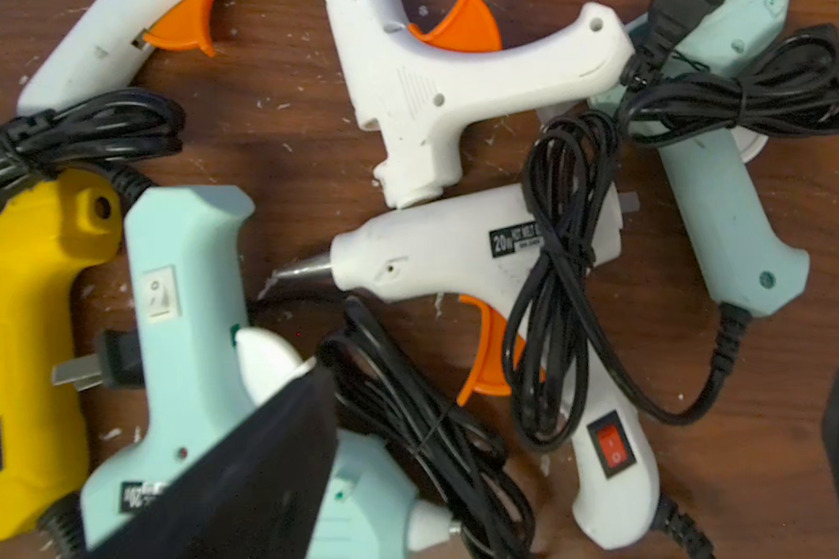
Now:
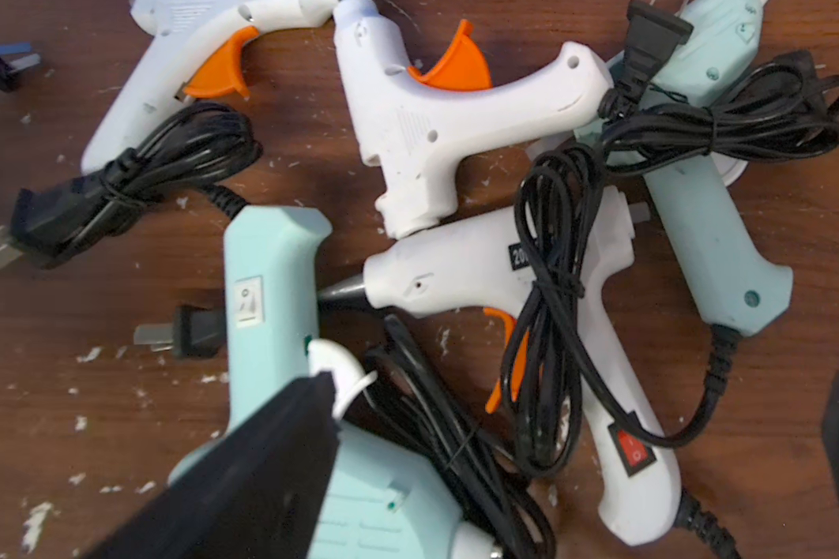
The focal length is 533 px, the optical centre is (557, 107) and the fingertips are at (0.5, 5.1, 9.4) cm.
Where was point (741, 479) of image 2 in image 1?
[723, 479]
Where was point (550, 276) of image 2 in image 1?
[561, 243]
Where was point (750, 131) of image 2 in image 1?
[778, 105]
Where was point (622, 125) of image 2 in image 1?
[648, 93]
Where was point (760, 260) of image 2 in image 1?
[776, 242]
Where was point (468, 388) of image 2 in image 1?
[444, 369]
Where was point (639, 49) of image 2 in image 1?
[666, 14]
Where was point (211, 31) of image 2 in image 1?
out of view
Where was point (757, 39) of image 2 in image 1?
[784, 14]
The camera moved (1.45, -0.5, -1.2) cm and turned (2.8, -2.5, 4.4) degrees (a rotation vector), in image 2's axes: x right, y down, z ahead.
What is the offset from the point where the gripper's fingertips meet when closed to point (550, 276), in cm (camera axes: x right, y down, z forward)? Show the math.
In image 1: (561, 243)
Lens distortion: small
Corrected for the turn = (561, 243) rotated by (-2.8, 2.5, -4.4) degrees = (596, 270)
Disparity in x = 596 − 550 = 46 px
Pixels from centre = 596 − 557 = 39 px
Depth = (focal length × move right − pixels from centre × move ahead) ÷ disparity = (533 × 1.45 − 39 × (-1.2)) ÷ 46 = (772.85 − (-46.8)) ÷ 46 = 819.65 ÷ 46 = 17.8 cm
Right of the camera ≈ -0.3 cm
Down from the camera ≈ 5.3 cm
From the fingertips = (right, down, depth) − fingertips = (-0.3, 5.3, 17.8) − (0.5, 5.1, 9.4) = (-0.8, 0.2, 8.4) cm
Between the fingers? no
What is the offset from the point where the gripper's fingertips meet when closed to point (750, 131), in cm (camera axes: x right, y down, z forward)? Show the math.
In image 1: (778, 105)
Lens distortion: small
Corrected for the turn = (778, 105) rotated by (-2.8, 2.5, -4.4) degrees = (806, 113)
Disparity in x = 806 − 750 = 56 px
Pixels from centre = 806 − 557 = 249 px
Depth = (focal length × move right − pixels from centre × move ahead) ÷ disparity = (533 × 1.45 − 249 × (-1.2)) ÷ 56 = (772.85 − (-298.8)) ÷ 56 = 1071.65 ÷ 56 = 19.1 cm
Right of the camera = (x − centre x) × depth ÷ focal length = (750 − 557) × 19.1 ÷ 533 = 6.9 cm
Down from the camera = (y − centre y) × depth ÷ focal length = (131 − 107) × 19.1 ÷ 533 = 0.9 cm
From the fingertips = (right, down, depth) − fingertips = (6.9, 0.9, 19.1) − (0.5, 5.1, 9.4) = (6.4, -4.2, 9.7) cm
Between the fingers? no
